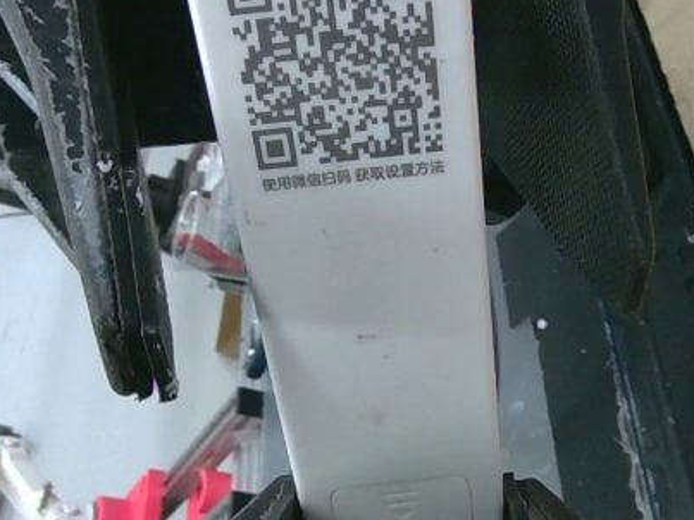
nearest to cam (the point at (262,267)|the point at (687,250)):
the point at (262,267)
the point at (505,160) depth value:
0.142 m
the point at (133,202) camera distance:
0.103 m
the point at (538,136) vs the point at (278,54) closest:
the point at (278,54)
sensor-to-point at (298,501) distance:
0.118 m
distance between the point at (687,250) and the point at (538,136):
0.213 m
